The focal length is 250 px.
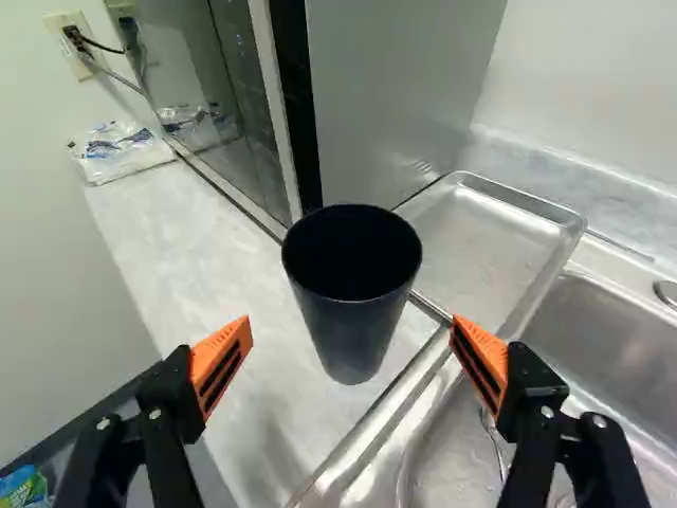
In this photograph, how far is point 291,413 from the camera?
9.67 inches

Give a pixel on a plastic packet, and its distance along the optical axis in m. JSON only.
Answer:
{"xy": [120, 149], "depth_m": 0.551}

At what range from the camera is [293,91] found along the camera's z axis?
0.192 m

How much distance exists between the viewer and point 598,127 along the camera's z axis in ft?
1.220

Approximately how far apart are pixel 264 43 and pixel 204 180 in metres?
0.459

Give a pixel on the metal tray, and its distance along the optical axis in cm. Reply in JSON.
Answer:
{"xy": [492, 249], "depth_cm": 39.1}

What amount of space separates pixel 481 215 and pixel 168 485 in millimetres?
494

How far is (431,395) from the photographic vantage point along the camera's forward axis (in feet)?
0.833

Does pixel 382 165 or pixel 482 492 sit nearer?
pixel 382 165

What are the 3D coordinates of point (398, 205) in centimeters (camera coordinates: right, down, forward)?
(8.3, -9.8, 42.1)

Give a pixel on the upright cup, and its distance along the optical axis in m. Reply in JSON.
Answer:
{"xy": [355, 291], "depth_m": 0.245}

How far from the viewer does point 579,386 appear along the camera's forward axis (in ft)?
1.366

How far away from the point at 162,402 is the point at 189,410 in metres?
0.014

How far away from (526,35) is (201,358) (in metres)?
0.584

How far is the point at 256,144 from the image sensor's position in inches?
10.16

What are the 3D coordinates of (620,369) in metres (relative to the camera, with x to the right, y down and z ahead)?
(0.408, 0.158, 0.366)

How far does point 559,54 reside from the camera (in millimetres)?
360

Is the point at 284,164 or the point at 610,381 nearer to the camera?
the point at 284,164

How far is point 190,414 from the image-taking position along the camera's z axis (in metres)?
0.115

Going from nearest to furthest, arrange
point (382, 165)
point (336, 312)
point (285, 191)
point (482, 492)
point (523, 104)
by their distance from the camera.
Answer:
point (336, 312) → point (285, 191) → point (382, 165) → point (482, 492) → point (523, 104)
